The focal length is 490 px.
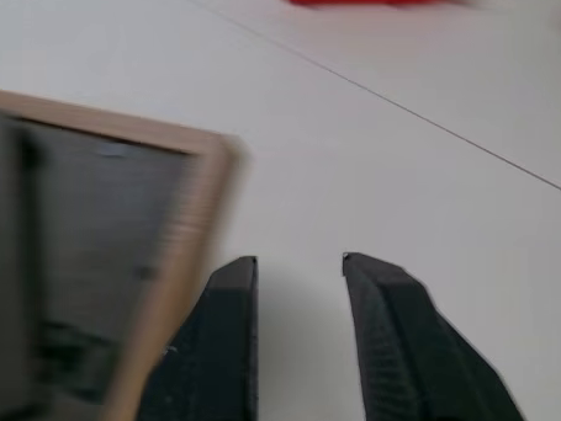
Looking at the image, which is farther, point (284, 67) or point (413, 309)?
point (284, 67)

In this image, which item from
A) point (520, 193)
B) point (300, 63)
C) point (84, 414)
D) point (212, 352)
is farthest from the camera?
point (300, 63)

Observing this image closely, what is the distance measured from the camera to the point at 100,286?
13.4cm

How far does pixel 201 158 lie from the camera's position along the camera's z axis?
144 millimetres

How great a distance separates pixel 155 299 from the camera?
0.428 ft

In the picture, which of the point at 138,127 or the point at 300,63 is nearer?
the point at 138,127

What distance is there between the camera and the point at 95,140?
0.151 m

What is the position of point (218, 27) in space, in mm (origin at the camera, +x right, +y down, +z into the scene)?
(-49, -145, 388)

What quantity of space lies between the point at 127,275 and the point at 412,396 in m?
0.094

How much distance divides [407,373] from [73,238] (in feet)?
0.360

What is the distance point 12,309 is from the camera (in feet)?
0.434

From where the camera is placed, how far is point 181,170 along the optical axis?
0.473 ft

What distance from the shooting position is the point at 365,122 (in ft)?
0.927

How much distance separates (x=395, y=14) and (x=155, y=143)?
28.4 centimetres

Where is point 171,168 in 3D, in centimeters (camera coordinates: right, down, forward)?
(-3.3, -1.3, 14.5)

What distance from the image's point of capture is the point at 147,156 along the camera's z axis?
0.147 m

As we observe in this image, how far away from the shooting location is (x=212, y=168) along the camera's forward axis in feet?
0.467

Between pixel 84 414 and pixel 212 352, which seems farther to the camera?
pixel 84 414

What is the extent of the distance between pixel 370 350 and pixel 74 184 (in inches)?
4.27

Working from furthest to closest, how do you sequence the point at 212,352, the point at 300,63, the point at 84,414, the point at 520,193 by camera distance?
the point at 300,63
the point at 520,193
the point at 84,414
the point at 212,352

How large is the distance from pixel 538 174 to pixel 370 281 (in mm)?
195

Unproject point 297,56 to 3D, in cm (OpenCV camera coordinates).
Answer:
(1.2, -10.8, 34.4)

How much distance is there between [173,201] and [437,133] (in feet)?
0.579
